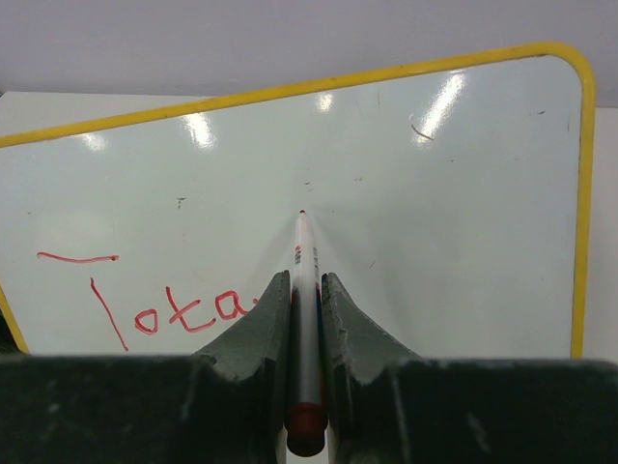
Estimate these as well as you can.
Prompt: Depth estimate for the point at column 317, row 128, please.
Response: 20.6 cm

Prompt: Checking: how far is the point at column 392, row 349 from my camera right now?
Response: 8.1 cm

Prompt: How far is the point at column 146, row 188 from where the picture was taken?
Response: 22.6 cm

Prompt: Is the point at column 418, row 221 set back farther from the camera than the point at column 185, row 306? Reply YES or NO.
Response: NO

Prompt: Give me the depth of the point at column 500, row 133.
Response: 19.8 cm

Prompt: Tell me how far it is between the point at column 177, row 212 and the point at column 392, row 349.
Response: 17.6 cm

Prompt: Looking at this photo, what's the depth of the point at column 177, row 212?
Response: 22.9 cm

